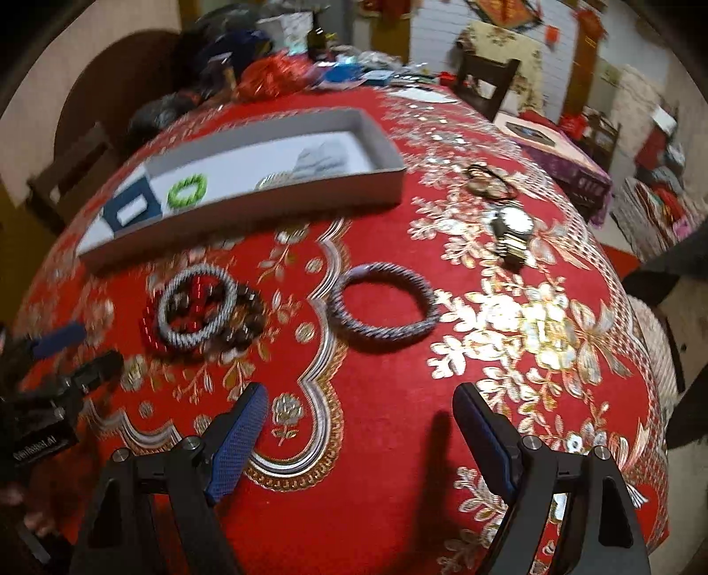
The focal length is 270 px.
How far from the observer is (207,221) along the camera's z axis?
18.9 centimetres

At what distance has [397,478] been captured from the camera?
0.108m

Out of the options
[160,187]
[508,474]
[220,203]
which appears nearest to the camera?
[508,474]

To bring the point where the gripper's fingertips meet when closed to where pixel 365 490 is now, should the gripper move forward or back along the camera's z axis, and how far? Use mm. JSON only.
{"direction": "back", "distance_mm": 24}

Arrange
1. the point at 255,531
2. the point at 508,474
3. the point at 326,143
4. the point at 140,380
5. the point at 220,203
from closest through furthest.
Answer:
the point at 508,474, the point at 255,531, the point at 140,380, the point at 220,203, the point at 326,143

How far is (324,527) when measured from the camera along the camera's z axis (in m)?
0.095

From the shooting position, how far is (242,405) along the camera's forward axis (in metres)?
0.094

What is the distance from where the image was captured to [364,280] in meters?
0.170

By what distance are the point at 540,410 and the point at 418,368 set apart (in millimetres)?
77

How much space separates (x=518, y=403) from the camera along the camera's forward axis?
0.124 m

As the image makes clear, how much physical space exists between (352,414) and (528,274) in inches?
6.27

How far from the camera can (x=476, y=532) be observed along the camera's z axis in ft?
0.291

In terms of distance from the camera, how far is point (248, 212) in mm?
192

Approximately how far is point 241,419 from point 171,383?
82 mm

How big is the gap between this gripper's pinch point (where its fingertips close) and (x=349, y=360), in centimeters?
1.8

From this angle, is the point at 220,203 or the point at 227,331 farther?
the point at 220,203

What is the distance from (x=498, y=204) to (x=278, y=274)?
0.210 meters

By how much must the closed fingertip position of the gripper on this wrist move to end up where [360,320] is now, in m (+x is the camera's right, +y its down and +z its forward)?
(0.002, -0.033, 0.025)

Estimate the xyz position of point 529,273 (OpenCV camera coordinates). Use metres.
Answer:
(0.130, -0.031, 0.174)

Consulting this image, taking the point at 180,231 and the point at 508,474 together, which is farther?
the point at 180,231

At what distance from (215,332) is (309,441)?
7.5 cm

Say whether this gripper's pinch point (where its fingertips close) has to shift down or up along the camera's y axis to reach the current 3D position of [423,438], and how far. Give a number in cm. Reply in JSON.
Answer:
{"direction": "down", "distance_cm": 2.2}

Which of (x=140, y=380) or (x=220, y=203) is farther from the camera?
(x=220, y=203)

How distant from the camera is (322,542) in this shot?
0.297ft

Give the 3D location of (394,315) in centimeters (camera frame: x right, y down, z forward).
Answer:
(2.2, 0.1, 15.5)

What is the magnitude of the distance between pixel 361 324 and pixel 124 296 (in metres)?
0.203

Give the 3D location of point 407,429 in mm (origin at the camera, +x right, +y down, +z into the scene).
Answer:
(25, 55, 120)
